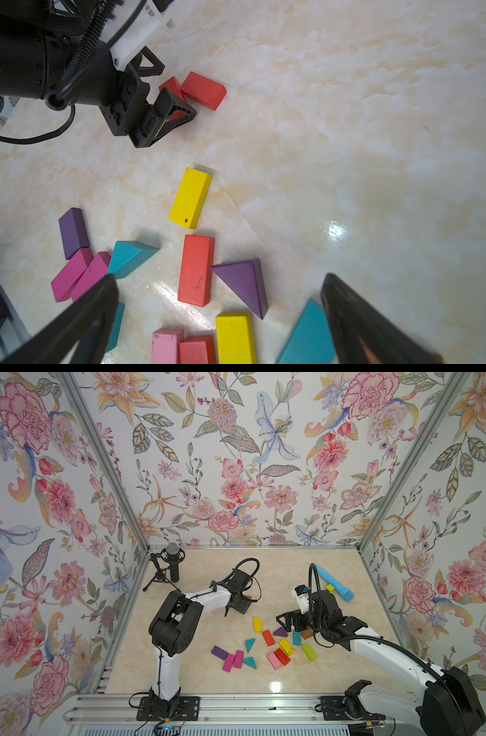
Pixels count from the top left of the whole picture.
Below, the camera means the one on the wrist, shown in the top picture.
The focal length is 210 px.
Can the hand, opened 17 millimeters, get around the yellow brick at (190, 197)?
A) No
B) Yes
A
